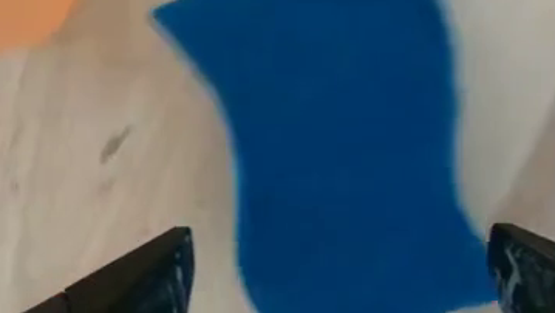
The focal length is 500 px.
[request] Compute the displacement from the fingertips to the dark blue sponge in the end-effector frame. Give it in centimeters.
[reply] right by 0.5 centimeters, up by 1.1 centimeters and forward by 4.0 centimeters
